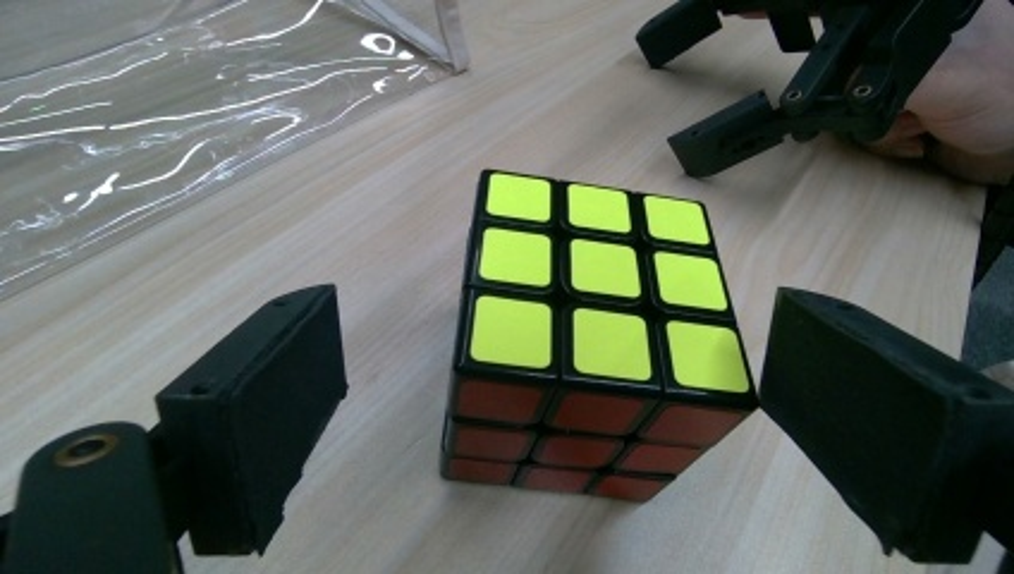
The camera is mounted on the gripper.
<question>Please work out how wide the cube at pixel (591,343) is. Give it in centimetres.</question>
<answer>5.0</answer>
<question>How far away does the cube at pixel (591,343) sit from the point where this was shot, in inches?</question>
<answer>3.4</answer>
